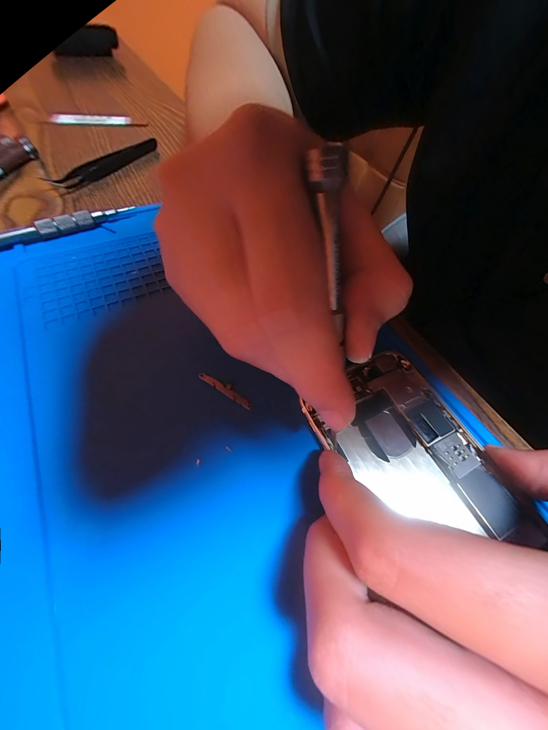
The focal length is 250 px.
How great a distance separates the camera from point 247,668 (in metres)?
0.084

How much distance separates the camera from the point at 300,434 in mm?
121

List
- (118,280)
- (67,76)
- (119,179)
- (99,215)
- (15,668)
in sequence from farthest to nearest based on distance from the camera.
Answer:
(67,76)
(119,179)
(99,215)
(118,280)
(15,668)

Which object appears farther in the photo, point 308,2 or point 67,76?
point 67,76

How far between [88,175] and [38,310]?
150mm

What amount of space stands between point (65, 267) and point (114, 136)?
23.7cm

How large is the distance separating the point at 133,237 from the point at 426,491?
242 millimetres

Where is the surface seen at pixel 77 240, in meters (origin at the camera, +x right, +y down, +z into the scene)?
(-0.139, -0.088, 0.179)

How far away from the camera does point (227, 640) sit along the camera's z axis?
0.088 m

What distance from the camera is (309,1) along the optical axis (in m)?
0.171

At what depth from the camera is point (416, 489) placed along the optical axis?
5.10 inches

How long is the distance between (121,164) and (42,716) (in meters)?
0.342

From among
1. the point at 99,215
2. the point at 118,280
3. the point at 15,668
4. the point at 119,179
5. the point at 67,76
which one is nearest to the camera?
the point at 15,668

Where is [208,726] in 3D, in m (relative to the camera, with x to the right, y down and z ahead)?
(-0.020, 0.111, 0.078)

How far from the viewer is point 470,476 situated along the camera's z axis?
11.2cm

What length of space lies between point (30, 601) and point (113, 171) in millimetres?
300

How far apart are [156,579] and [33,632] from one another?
0.037 metres

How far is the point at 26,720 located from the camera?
73 millimetres

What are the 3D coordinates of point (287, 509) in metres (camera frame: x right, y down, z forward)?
(0.005, 0.059, 0.105)

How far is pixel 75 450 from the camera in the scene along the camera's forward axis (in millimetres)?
110

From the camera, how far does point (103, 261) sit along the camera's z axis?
0.556 ft

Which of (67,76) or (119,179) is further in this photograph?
(67,76)
